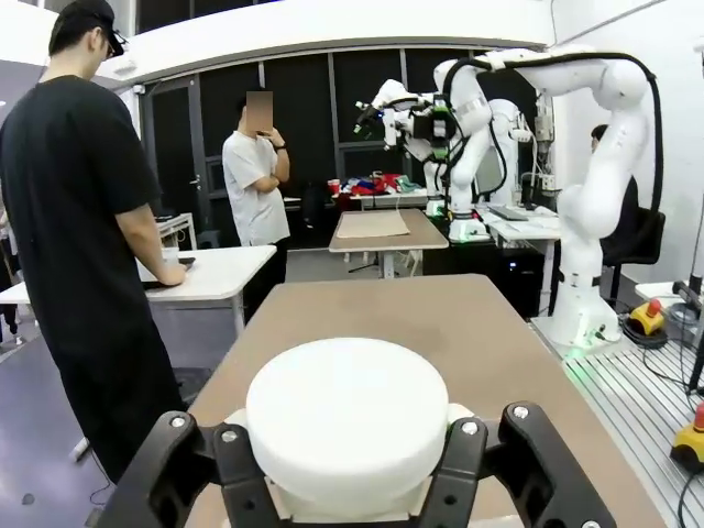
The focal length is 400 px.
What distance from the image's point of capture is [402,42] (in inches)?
172.43

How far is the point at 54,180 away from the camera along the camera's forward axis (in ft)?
2.20

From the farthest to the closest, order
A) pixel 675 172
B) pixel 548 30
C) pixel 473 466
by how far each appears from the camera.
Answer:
pixel 548 30
pixel 675 172
pixel 473 466

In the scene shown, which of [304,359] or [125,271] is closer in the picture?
[304,359]

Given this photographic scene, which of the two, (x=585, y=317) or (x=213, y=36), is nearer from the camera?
(x=585, y=317)

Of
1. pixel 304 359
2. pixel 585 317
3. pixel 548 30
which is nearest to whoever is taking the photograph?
pixel 304 359

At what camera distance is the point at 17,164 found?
642mm

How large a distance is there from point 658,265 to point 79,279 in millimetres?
3766

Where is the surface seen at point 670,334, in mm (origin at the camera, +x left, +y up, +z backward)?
(-884, -178, -839)

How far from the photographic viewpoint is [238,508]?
77mm

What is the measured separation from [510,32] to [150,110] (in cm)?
484.2

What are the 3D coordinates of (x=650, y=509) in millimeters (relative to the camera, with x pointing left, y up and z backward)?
(-322, -257, -280)

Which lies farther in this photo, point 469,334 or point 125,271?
point 125,271

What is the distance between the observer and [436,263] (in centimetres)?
238.1

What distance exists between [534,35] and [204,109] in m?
4.42

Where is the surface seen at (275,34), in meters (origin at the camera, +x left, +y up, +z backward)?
(0.933, 2.905, -4.244)

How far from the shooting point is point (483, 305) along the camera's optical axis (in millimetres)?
871

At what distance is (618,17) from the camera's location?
101.80 inches

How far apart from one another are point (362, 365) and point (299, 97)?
17.129 feet

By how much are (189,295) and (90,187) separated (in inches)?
18.06

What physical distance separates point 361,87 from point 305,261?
2.32 metres

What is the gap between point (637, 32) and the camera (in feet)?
7.87

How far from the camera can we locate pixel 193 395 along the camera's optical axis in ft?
4.51
